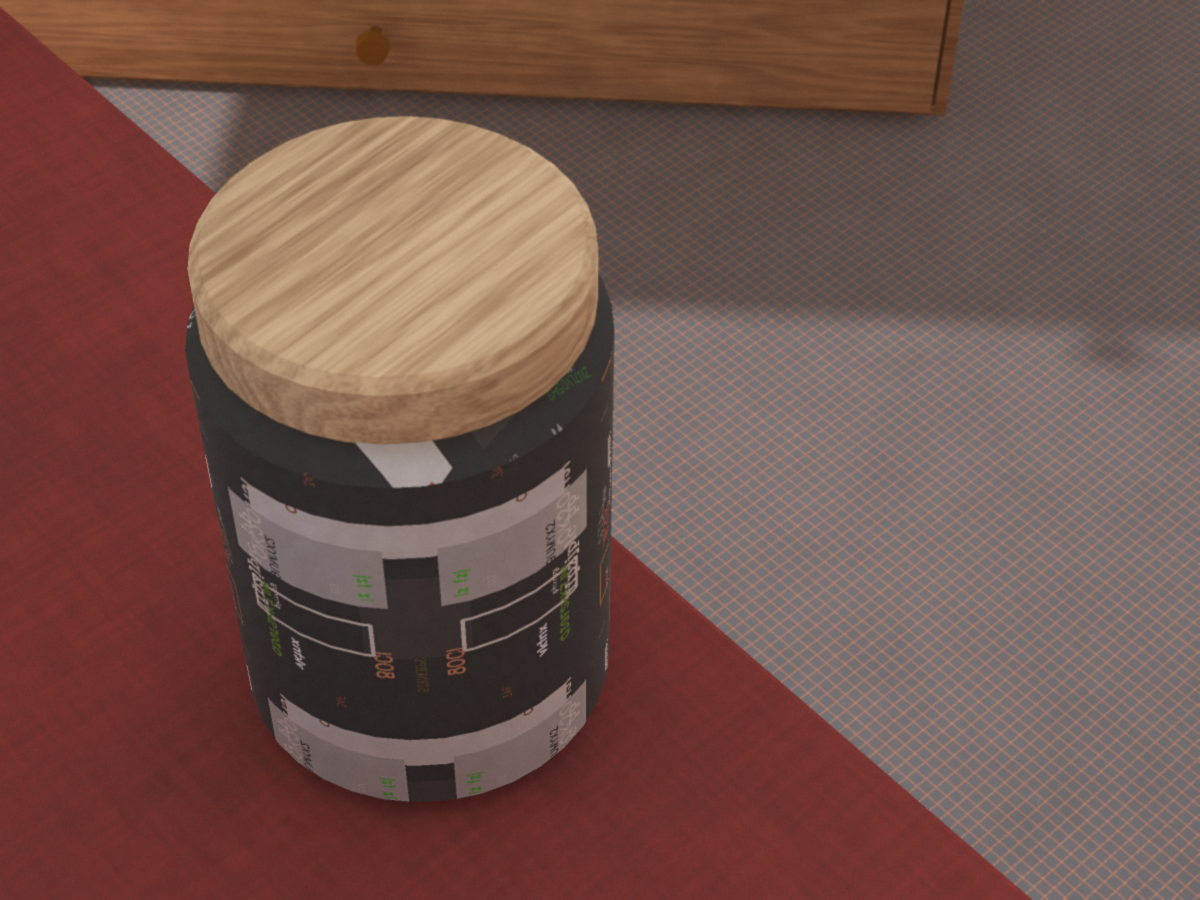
(1) Which would the camera see as farther away: the spot at (1123, 314) or the jar at (409, 449)? Format: JSON
Solution: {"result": "spot at (1123, 314)"}
(2) Can you tell me which is farther away, the spot at (379, 227) or the spot at (1063, 787)? Format: JSON
Solution: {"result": "spot at (1063, 787)"}
(3) Identify the one closer to the camera: the spot at (854, 662) or the spot at (605, 358). Format: JSON
Solution: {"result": "spot at (605, 358)"}
(4) In three-dimensional space, how far apart are the spot at (1123, 314) and the jar at (409, 449) (m)? Format: JSON
Solution: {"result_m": 1.277}
(5) How much distance lies between the spot at (854, 662) and the spot at (379, 227), point to point (m)? Format: JSON
Solution: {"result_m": 1.014}
(6) How much distance separates the camera from the spot at (480, 242) (m)? Format: JSON
Solution: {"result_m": 0.339}
(7) How far is the spot at (255, 566) to the spot at (605, 358) (m)? Format: JSON
Solution: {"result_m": 0.071}
(8) What is the direct line distance between the spot at (480, 242) and the spot at (1063, 787) (m)? Format: JSON
Solution: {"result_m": 0.997}
